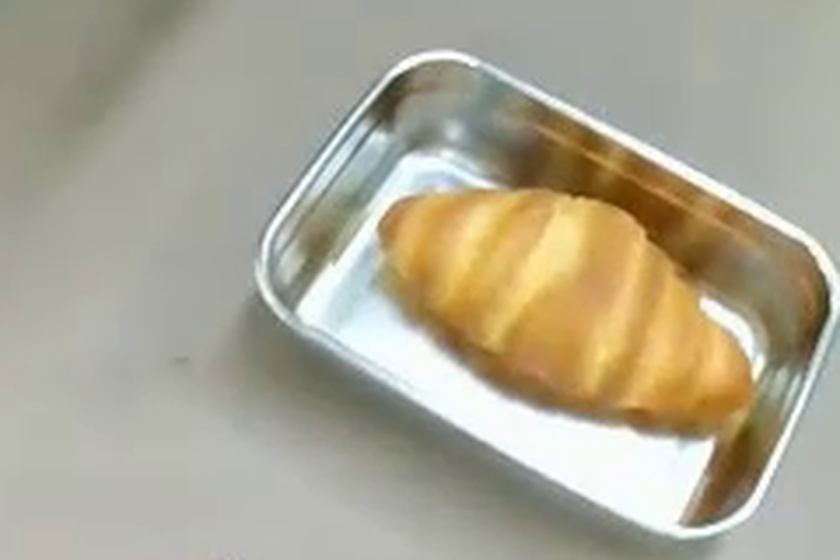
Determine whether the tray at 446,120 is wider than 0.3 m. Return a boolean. false
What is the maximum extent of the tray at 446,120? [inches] ~7.6 in
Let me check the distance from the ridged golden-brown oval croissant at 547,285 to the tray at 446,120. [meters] ~0.087 m
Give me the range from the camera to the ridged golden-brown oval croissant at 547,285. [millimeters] ~436 mm
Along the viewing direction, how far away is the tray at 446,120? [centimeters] ~48.5 cm
